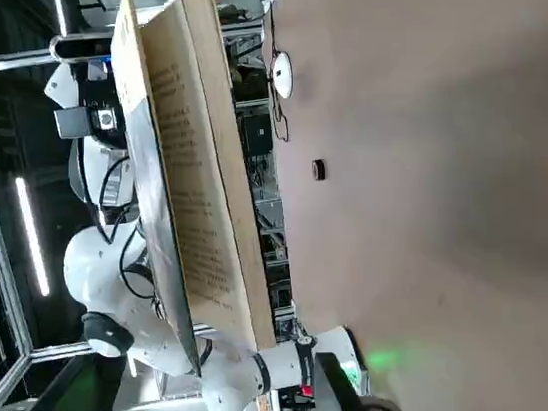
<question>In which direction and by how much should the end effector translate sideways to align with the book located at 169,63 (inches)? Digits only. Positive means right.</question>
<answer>-1.0</answer>
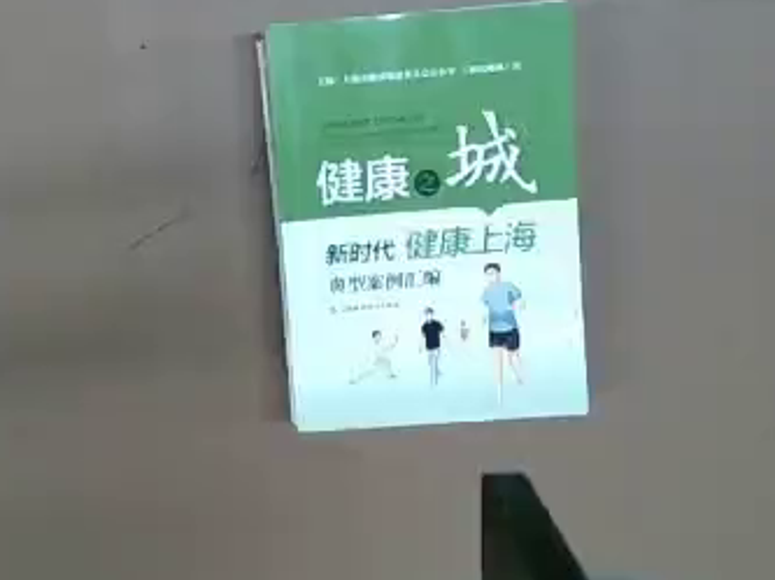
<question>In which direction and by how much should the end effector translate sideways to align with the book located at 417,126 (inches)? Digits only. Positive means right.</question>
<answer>3.5</answer>
